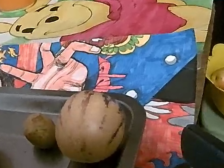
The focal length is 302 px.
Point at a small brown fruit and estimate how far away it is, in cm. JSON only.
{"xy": [40, 130], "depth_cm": 23.3}
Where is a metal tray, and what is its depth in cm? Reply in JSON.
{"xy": [129, 140], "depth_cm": 21.4}
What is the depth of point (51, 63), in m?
0.34
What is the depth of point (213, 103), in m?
0.59
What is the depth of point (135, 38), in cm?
30.6
